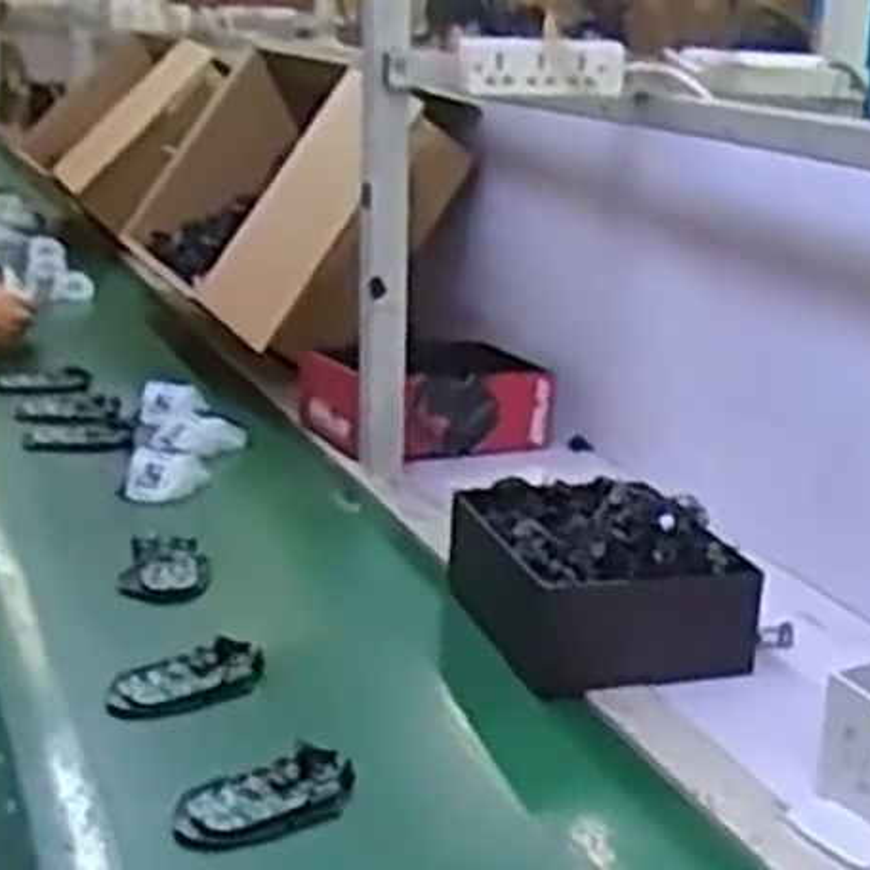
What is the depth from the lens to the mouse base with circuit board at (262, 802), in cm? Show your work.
Opposite edges: (173, 835), (353, 766)
Physical span across the view ≈ 11.9 cm
Span in the image = √((353 - 173)² + (835 - 766)²) = 193 px
Focal length ≈ 1480 px
Distance from the camera = focal length · physical span / span in the image = 1480 · 11.9 / 193 = 91.3 cm
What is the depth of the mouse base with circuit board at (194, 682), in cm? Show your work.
Opposite edges: (107, 708), (263, 654)
Physical span across the view ≈ 11.8 cm
Span in the image = √((263 - 107)² + (708 - 654)²) = 165 px
Distance from the camera = focal length · physical span / span in the image = 1480 · 11.8 / 165 = 105.8 cm
